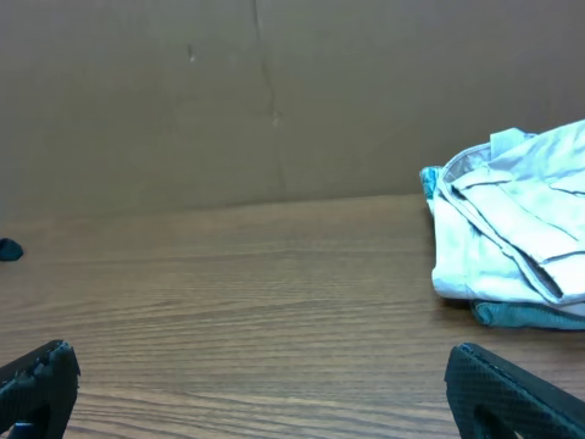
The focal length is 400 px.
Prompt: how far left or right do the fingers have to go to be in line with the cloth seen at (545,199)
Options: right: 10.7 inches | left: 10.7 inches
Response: right: 10.7 inches

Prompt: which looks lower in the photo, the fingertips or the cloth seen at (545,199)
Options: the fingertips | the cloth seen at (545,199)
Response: the fingertips

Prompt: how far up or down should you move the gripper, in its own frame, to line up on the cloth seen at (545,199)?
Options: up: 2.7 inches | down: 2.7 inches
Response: down: 2.7 inches

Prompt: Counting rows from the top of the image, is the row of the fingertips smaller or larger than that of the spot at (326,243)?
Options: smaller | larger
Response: larger

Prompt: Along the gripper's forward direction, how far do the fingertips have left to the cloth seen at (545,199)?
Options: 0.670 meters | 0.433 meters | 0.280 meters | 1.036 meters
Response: 0.280 meters

